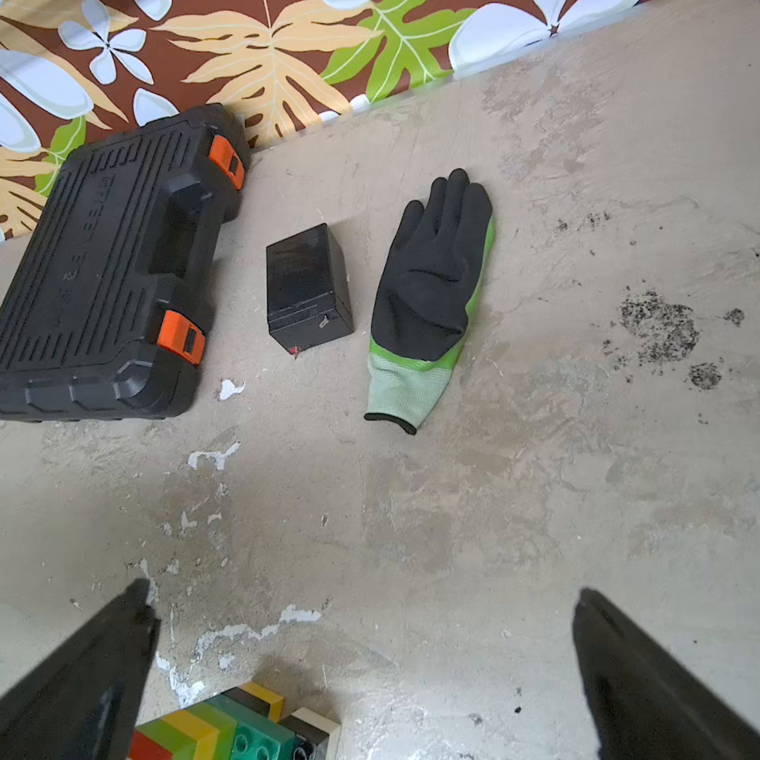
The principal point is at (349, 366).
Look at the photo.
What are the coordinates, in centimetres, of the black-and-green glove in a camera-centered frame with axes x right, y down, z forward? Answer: (7.2, -7.8, 40.1)
